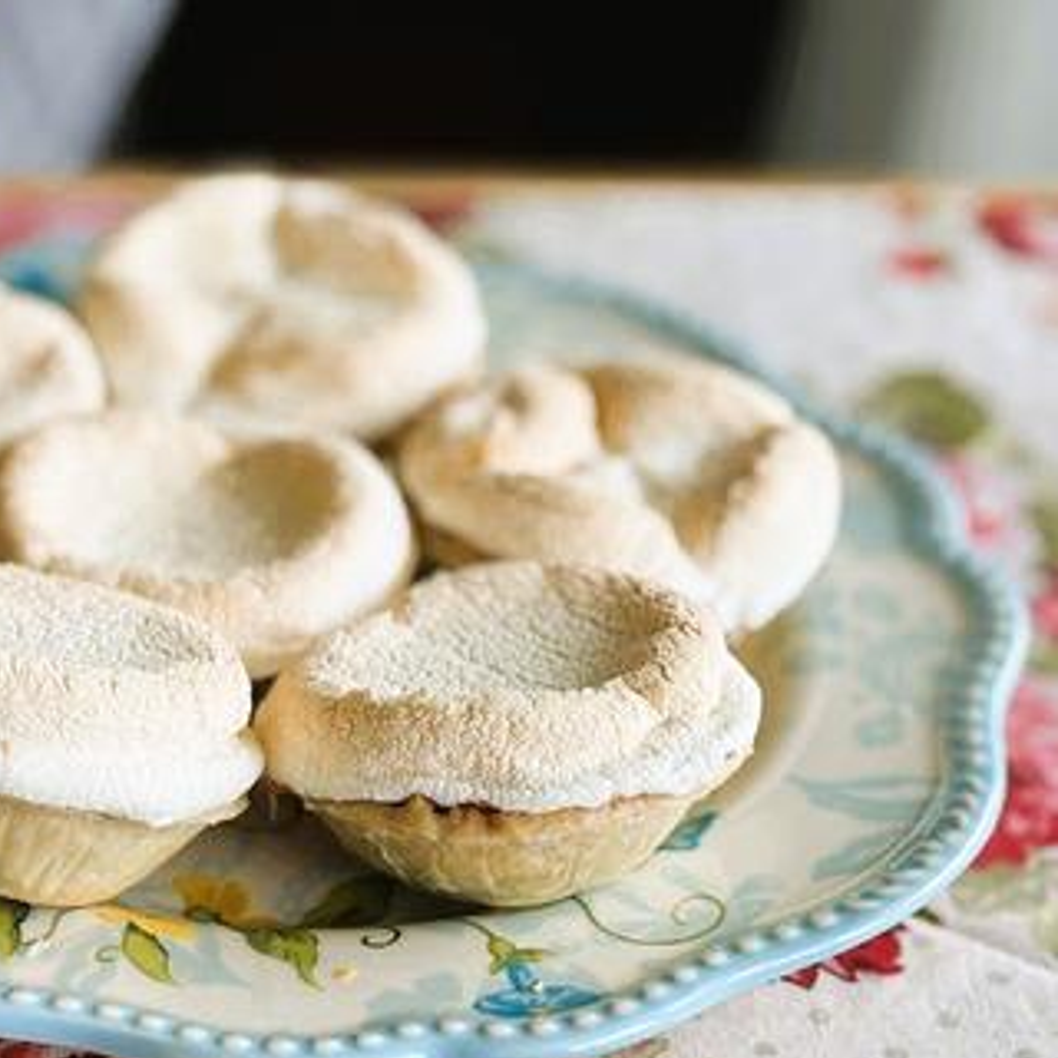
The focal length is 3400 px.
Give the depth of the meringue topped tart at pixel 514,729 relative to the camera. [centimetres] Number only.
50.2
What is the real-world size of the meringue topped tart at pixel 514,729 at its longest? [centimetres] Number only.
7.4
